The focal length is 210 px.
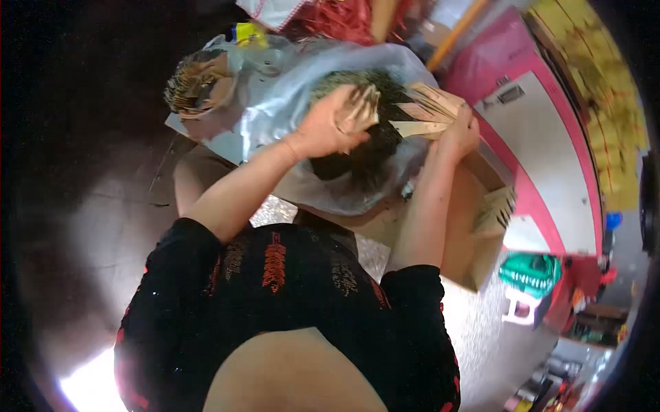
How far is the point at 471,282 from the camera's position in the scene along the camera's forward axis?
19.55 inches

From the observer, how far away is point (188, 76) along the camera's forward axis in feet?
0.956

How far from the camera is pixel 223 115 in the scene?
39.3cm

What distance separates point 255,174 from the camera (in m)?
0.264

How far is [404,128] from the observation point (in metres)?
0.290

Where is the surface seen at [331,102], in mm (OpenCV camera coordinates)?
(-5, -133, 254)

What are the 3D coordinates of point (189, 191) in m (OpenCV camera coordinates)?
(-0.288, -0.024, 0.342)

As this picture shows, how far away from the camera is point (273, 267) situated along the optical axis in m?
0.220

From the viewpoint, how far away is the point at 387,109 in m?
0.418

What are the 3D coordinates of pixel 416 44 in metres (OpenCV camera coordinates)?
(0.320, -0.637, 0.617)

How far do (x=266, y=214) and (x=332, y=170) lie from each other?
2.056 feet

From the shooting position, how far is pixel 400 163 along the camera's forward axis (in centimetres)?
41.2

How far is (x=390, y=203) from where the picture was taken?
460mm

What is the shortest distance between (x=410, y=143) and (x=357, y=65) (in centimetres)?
20.4
